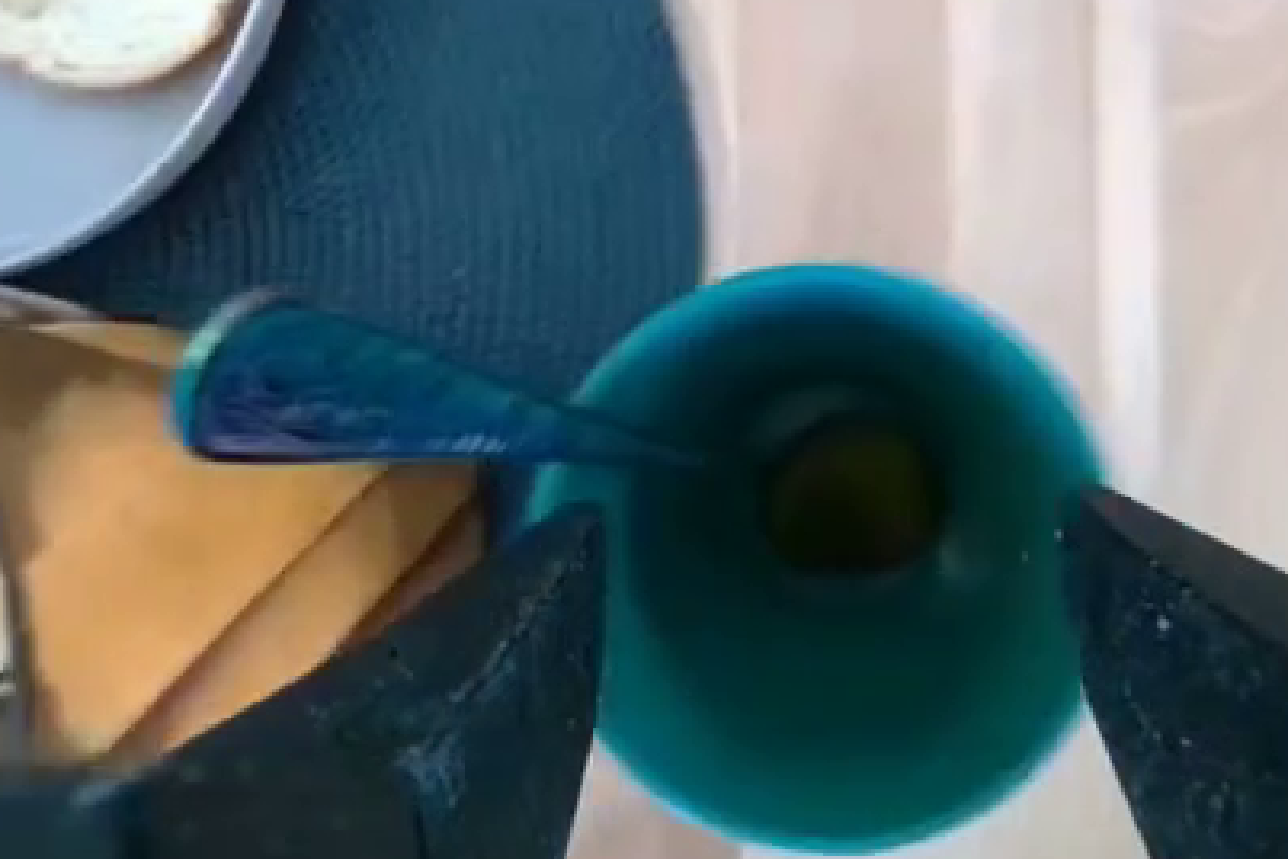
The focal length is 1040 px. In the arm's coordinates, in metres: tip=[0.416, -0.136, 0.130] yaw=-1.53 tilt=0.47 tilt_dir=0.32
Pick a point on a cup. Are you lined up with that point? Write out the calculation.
Cup: at (837, 684)
Going straight down, the gripper lands at: (844, 517)
Error right in the image ≈ -0.001 m
Error up in the image ≈ -0.026 m
Image right, in the arm's axes = (cos(yaw), sin(yaw)) = (cos(-1.53), sin(-1.53)) = (0.041, -0.999)
Image up, in the arm's axes = (-sin(yaw), cos(yaw)) = (0.999, 0.041)
Move = error right · image right + error up · image up = -0.001 · (0.041, -0.999) + (-0.026) · (0.999, 0.041) = (-0.026, 0.000) m
New position = tip + move = (0.416, -0.136) + (-0.026, 0.000) = (0.390, -0.136) m
Distance to move = √((-0.026)² + 0.000²) = 0.026 m
Lined up (within 0.02 m)? 0.026 ≥ 0.02, so no
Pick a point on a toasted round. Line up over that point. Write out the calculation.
Toasted round: at (97, 14)
Going straight down, the gripper lands at: (844, 517)
Error right in the image ≈ -0.177 m
Error up in the image ≈ 0.119 m
Image right, in the arm's axes = (cos(yaw), sin(yaw)) = (cos(-1.53), sin(-1.53)) = (0.041, -0.999)
Image up, in the arm's axes = (-sin(yaw), cos(yaw)) = (0.999, 0.041)
Move = error right · image right + error up · image up = -0.177 · (0.041, -0.999) + 0.119 · (0.999, 0.041) = (0.112, 0.182) m
New position = tip + move = (0.416, -0.136) + (0.112, 0.182) = (0.528, 0.046) m
Distance to move = √(0.112² + 0.182²) = 0.214 m
Lined up to begin with (within 0.02 m)? 0.214 ≥ 0.02, so no
